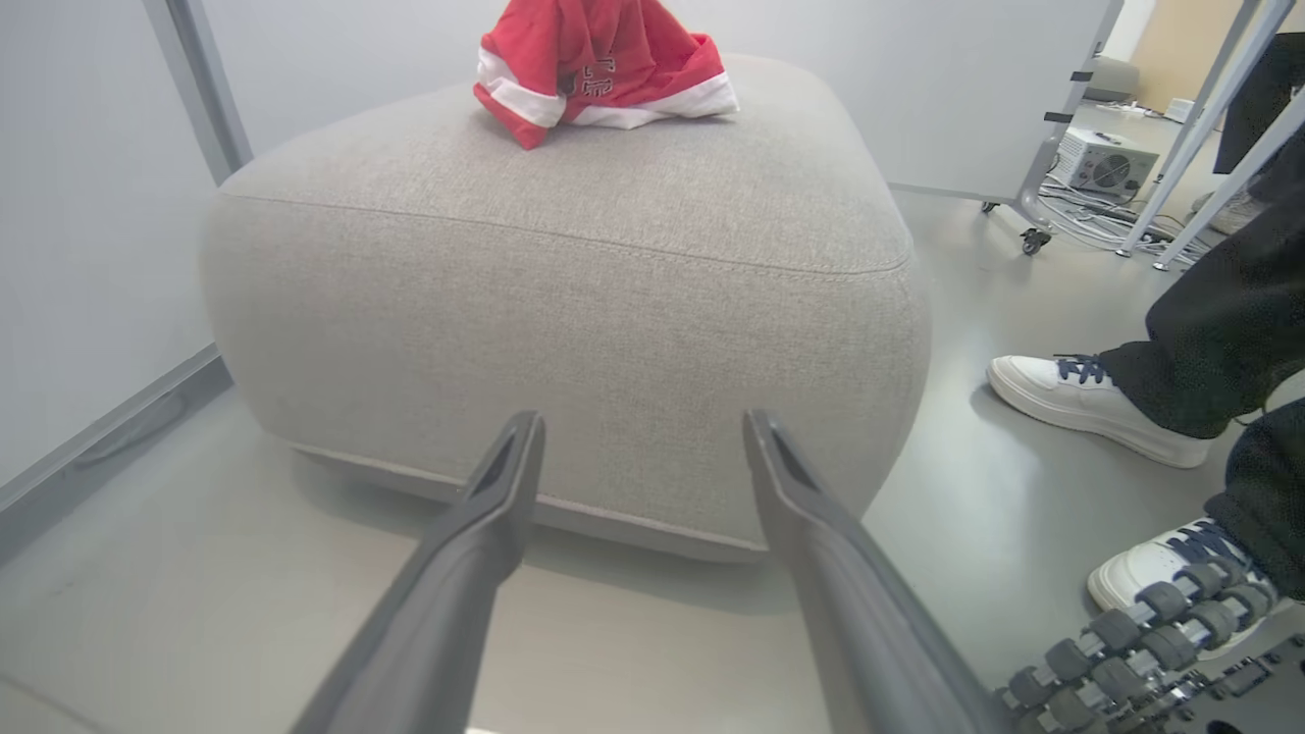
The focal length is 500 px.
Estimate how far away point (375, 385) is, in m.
0.347
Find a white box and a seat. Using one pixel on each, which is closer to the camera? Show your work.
White box: pixel (1106, 157), depth ≈ 144.7 cm
Seat: pixel (572, 305), depth ≈ 28.8 cm
Compare the depths: 28.8 < 144.7
Answer: seat
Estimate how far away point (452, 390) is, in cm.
33.3
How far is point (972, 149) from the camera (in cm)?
112.1
